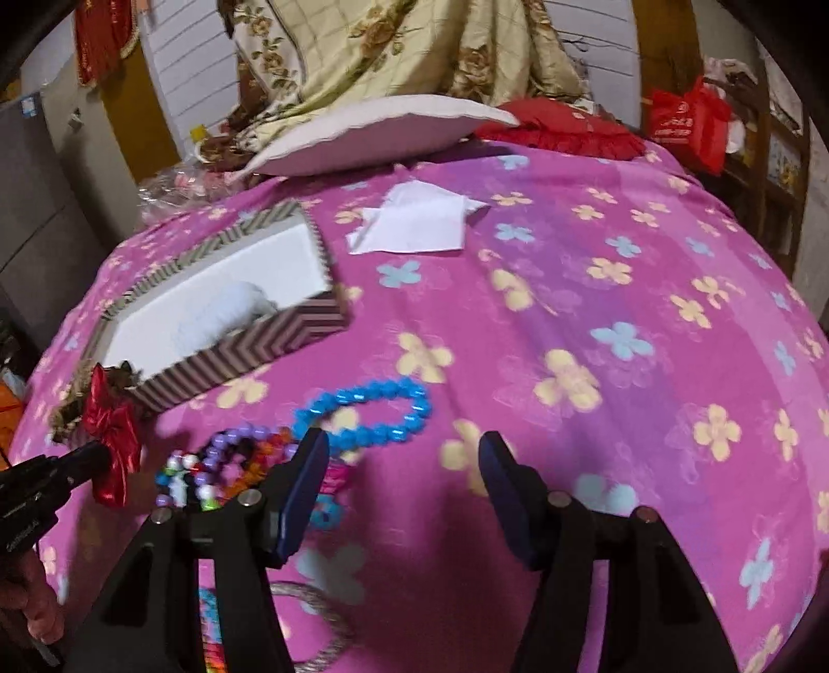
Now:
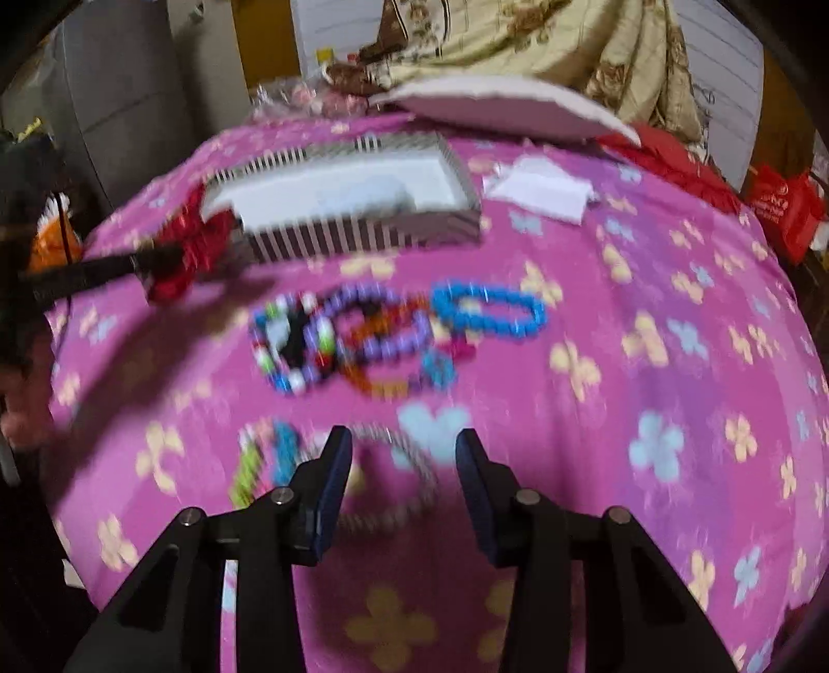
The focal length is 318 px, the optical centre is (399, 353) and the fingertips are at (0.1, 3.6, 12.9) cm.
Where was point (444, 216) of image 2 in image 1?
[292, 315]
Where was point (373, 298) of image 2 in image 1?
[245, 439]
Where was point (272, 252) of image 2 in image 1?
[158, 403]
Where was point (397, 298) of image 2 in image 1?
[267, 433]
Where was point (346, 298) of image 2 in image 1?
[221, 448]
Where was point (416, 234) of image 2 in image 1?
[274, 341]
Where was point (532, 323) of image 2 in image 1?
[414, 419]
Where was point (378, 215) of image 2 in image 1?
[227, 339]
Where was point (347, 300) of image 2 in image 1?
[222, 449]
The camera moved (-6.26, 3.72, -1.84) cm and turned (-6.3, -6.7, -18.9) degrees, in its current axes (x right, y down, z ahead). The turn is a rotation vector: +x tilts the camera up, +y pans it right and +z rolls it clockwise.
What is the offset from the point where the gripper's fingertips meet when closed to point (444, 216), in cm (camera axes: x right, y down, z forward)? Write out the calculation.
In image 1: (292, 315)
Lens distortion: too large to triangulate
Estimated depth ~ 21.5 cm
Right of the camera ~ 3.3 cm
Down from the camera ~ -10.0 cm
Offset = (right, down, depth) - fingertips = (3.3, -10.0, 21.5) - (0.1, 3.6, 12.9) = (3.2, -13.6, 8.6) cm
Between the fingers? no
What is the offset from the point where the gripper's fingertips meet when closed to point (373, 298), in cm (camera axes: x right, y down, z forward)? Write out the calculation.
In image 1: (245, 439)
Lens distortion: too large to triangulate
Estimated depth ~ 19.2 cm
Right of the camera = (x - centre x) * depth / focal length = (373 - 399) * 19.2 / 318 = -1.6 cm
Down from the camera = (y - centre y) * depth / focal length = (298 - 353) * 19.2 / 318 = -3.3 cm
Offset = (right, down, depth) - fingertips = (-1.6, -3.3, 19.2) - (0.1, 3.6, 12.9) = (-1.7, -6.9, 6.3) cm
Between the fingers? no
